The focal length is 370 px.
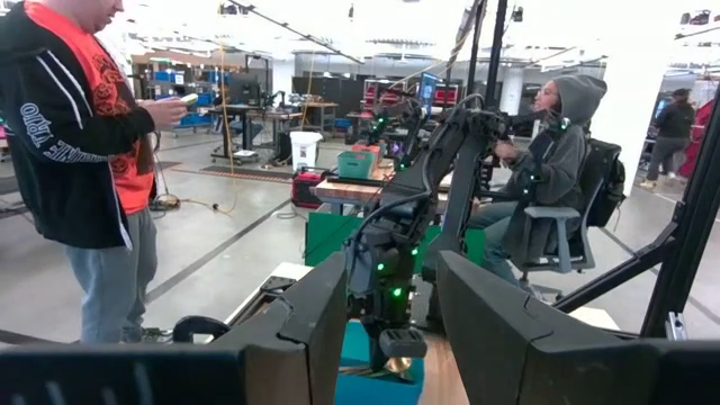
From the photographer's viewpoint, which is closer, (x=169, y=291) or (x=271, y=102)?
(x=169, y=291)

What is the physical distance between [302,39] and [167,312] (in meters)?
4.235

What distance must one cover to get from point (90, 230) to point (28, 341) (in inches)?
52.13

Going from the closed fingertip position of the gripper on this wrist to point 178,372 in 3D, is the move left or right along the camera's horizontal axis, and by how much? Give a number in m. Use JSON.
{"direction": "left", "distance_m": 0.028}

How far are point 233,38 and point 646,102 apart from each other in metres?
5.493

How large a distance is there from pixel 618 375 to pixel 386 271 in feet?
1.418

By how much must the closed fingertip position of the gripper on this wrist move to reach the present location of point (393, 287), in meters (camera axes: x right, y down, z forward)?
(0.031, 0.089, 0.373)

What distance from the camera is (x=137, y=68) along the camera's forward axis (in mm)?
4939

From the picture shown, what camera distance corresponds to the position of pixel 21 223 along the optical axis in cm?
332.3

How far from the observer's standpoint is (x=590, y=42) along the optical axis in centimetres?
453.7

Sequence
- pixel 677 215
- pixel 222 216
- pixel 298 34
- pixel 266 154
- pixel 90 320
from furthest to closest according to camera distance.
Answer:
pixel 266 154
pixel 298 34
pixel 222 216
pixel 90 320
pixel 677 215

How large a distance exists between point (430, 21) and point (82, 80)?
15.410ft

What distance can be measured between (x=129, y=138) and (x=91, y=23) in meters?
0.375

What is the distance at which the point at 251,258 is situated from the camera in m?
2.948

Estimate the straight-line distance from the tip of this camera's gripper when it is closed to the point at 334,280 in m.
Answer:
0.031

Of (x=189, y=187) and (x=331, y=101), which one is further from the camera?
(x=331, y=101)

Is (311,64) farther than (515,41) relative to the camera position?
Yes

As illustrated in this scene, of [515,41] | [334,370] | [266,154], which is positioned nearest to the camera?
[334,370]

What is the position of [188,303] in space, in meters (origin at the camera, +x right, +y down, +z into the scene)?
(-1.102, 0.620, 2.295)

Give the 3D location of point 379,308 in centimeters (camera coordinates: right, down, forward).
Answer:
(2.3, 13.9, 49.1)

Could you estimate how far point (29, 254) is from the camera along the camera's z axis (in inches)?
108.71

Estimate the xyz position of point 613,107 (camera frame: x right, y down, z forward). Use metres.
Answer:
(3.097, -1.206, 4.441)

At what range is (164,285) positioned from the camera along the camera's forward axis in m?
2.482

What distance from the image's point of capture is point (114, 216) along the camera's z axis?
1.163m

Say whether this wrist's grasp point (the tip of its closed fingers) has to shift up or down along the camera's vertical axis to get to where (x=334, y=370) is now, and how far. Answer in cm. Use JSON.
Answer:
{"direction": "down", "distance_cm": 1.9}

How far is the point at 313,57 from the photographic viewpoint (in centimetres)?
522.8

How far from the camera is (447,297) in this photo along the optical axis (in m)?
0.096
